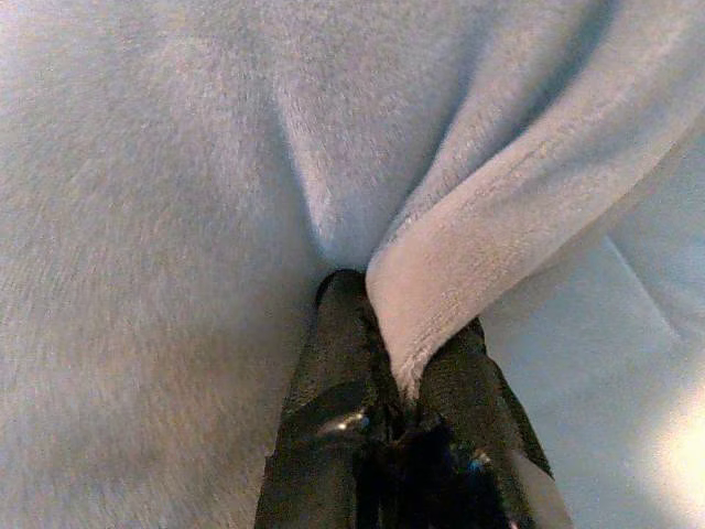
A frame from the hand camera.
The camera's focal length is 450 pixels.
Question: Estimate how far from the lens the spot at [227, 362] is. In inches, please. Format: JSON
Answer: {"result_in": 3.1}

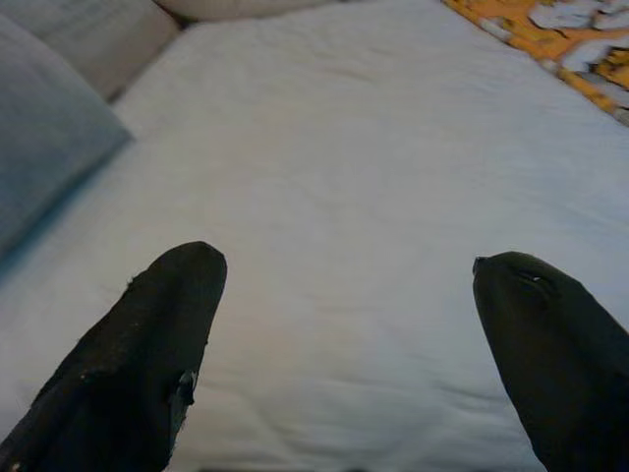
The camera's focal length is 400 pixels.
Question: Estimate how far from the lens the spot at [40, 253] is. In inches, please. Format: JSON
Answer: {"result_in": 13.6}

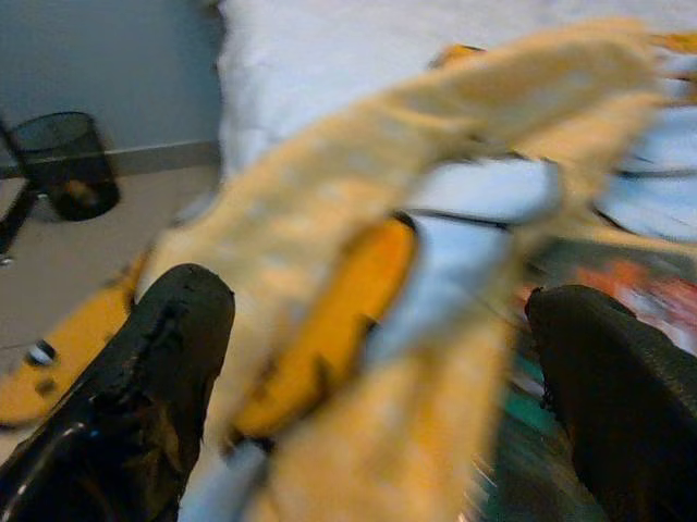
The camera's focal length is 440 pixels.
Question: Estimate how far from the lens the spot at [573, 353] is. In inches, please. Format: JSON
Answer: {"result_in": 3.4}

